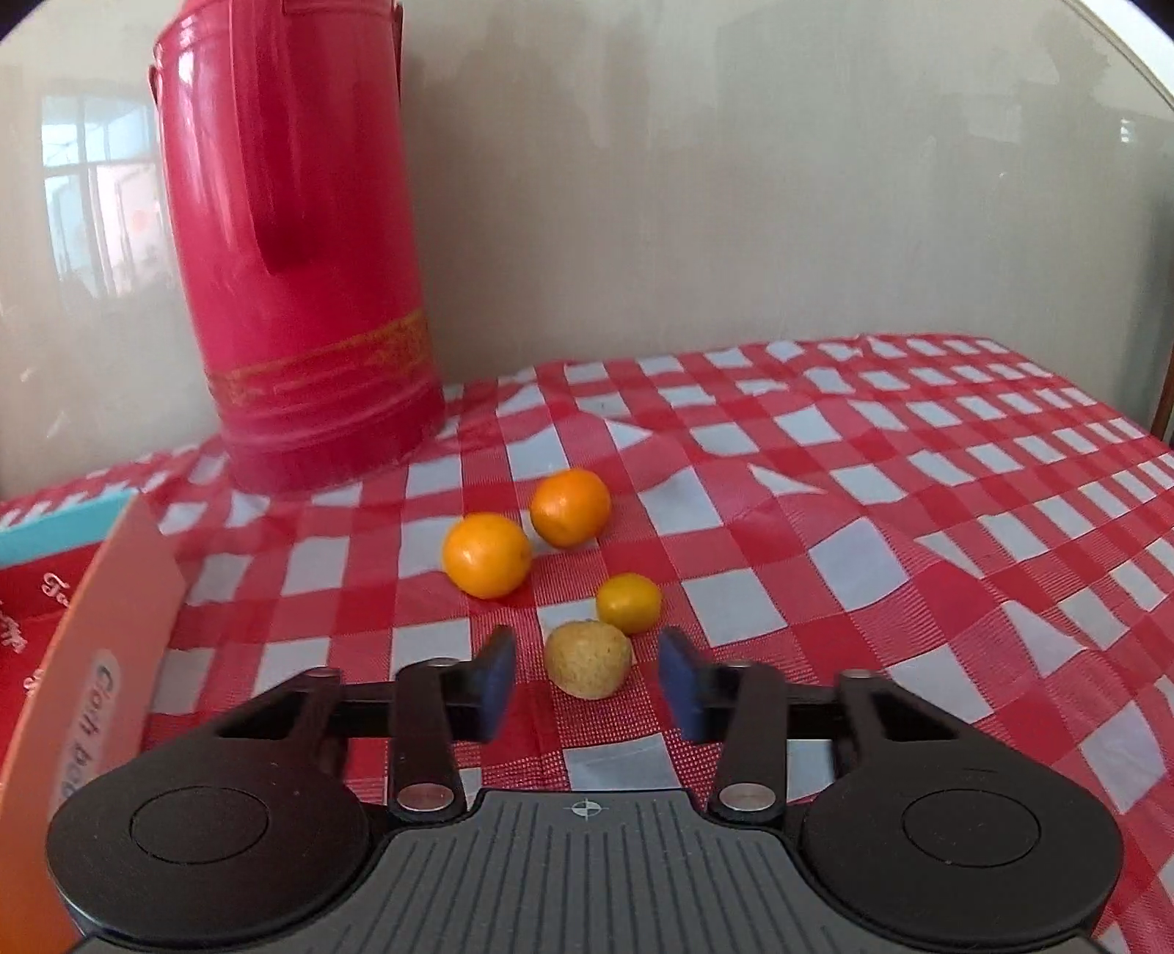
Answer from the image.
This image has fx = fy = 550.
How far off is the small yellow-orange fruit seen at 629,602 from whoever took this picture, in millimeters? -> 178 mm.
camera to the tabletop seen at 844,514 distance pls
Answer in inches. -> 8.3 in.
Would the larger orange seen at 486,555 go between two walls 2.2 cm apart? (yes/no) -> No.
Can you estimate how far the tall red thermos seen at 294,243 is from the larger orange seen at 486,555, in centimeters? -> 17.3 cm.
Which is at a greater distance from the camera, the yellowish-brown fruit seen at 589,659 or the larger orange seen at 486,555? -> The larger orange.
